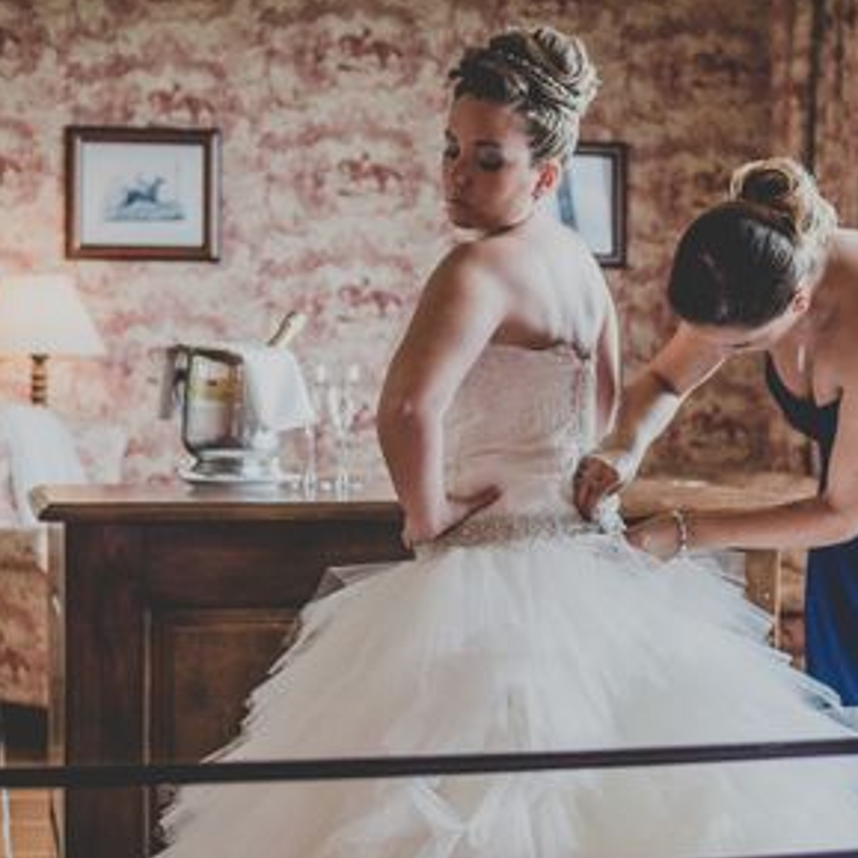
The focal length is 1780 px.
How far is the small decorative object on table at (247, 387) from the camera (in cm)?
332.2
